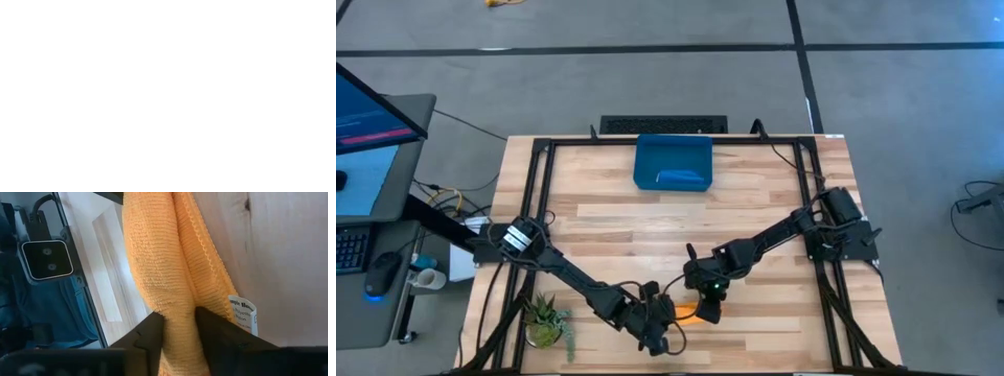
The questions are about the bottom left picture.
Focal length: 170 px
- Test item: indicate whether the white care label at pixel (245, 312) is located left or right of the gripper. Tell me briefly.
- Right, as far as I can tell.
